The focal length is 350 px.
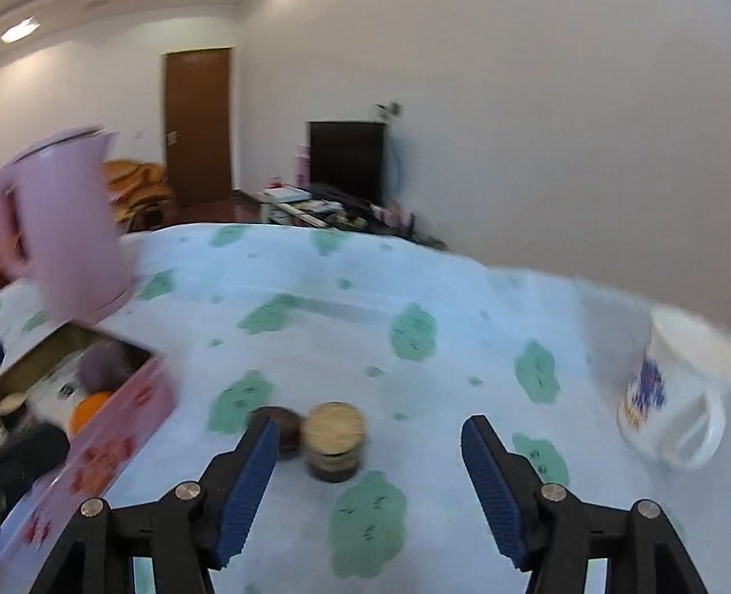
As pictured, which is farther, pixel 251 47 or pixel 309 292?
pixel 251 47

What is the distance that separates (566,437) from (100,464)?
328 mm

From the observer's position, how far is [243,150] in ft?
11.960

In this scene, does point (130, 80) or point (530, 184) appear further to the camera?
point (130, 80)

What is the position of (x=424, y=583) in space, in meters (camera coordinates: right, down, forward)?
(0.030, 0.144, 0.132)

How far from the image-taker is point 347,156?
1.856 m

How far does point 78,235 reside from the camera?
0.958 ft

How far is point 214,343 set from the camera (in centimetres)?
30.7

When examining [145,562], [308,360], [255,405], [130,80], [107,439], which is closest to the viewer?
[145,562]

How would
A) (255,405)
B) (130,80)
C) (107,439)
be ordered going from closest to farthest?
(107,439), (255,405), (130,80)

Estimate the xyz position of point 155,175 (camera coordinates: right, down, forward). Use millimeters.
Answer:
(-2214, -1336, 3090)

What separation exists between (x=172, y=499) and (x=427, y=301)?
0.300 metres

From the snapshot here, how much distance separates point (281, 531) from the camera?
0.515 feet

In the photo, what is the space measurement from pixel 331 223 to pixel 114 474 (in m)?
1.655

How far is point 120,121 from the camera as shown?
2.916 metres

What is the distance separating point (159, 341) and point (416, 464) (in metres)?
0.267

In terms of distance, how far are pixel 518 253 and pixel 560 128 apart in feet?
1.740

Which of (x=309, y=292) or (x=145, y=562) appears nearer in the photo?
(x=145, y=562)

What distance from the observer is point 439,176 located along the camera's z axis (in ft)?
5.055

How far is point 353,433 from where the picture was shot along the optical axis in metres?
0.187

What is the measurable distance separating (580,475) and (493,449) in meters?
0.170

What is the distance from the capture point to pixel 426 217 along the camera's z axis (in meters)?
1.679

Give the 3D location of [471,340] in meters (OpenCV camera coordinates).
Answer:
(0.099, 0.040, 0.316)
